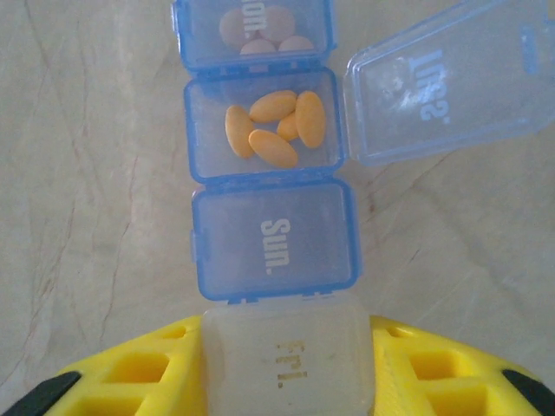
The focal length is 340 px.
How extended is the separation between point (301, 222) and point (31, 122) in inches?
4.62

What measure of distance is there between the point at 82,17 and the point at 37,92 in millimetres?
33

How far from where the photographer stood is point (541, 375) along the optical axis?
129 mm

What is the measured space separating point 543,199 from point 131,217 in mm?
149

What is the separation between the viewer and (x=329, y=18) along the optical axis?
0.086 metres

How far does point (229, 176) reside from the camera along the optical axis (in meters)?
0.087

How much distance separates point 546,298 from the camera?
0.400ft

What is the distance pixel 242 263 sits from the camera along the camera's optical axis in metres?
0.081

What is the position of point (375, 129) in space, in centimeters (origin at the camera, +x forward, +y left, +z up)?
(9.3, -2.8, 2.2)

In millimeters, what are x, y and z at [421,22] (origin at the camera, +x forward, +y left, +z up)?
(106, -46, 59)

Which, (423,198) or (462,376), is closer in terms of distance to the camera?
(462,376)

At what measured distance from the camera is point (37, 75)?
126 mm

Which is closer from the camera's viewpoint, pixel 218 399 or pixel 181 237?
pixel 218 399

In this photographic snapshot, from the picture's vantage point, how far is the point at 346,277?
81mm

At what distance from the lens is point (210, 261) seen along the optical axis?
8.1 centimetres

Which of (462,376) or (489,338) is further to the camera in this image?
(489,338)

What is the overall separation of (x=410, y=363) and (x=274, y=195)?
0.152 feet
